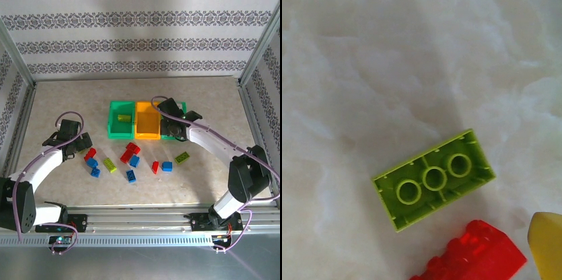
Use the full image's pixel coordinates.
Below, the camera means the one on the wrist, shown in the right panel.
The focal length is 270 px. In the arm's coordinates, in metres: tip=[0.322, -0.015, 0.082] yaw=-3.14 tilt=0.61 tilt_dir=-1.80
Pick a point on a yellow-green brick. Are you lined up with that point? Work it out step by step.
Yellow-green brick: pixel (433, 180)
Going straight down, the gripper lands at: (381, 202)
Gap right in the image ≈ 0.029 m
Gap up in the image ≈ 0.012 m
Image right, in the arm's axes = (cos(yaw), sin(yaw)) = (cos(-3.14), sin(-3.14)) = (-1.000, -0.002)
Image up, in the arm's axes = (-sin(yaw), cos(yaw)) = (0.002, -1.000)
Move = gap right × image right + gap up × image up = 0.029 × (-1.000, -0.002) + 0.012 × (0.002, -1.000) = (-0.029, -0.012) m
Target = tip + move = (0.322, -0.015) + (-0.029, -0.012) = (0.293, -0.027) m
Distance to move = √((-0.029)² + (-0.012)²) = 0.031 m
Lined up (within 0.02 m)? 0.031 ≥ 0.02, so no
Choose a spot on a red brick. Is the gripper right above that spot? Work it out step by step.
Red brick: pixel (470, 260)
Going straight down, the gripper lands at: (381, 202)
Gap right in the image ≈ 0.046 m
Gap up in the image ≈ -0.029 m
Image right, in the arm's axes = (cos(yaw), sin(yaw)) = (cos(-3.14), sin(-3.14)) = (-1.000, -0.002)
Image up, in the arm's axes = (-sin(yaw), cos(yaw)) = (0.002, -1.000)
Move = gap right × image right + gap up × image up = 0.046 × (-1.000, -0.002) + (-0.029) × (0.002, -1.000) = (-0.046, 0.029) m
Target = tip + move = (0.322, -0.015) + (-0.046, 0.029) = (0.276, 0.014) m
Distance to move = √((-0.046)² + 0.029²) = 0.054 m
Lined up (within 0.02 m)? 0.054 ≥ 0.02, so no
